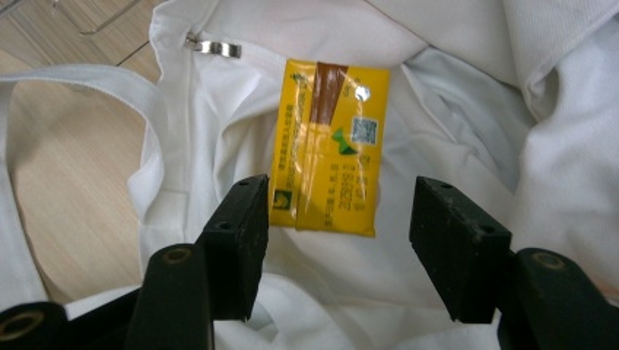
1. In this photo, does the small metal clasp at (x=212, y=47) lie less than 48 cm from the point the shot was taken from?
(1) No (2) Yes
(2)
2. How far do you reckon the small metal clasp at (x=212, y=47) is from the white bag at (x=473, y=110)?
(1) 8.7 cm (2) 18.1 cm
(2)
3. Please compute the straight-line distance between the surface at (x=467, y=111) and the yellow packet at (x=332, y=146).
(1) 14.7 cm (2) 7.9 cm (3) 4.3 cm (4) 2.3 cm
(1)
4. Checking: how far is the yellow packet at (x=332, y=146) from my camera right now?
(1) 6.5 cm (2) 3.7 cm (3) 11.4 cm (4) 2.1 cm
(3)
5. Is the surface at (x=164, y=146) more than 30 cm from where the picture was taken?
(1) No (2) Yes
(1)
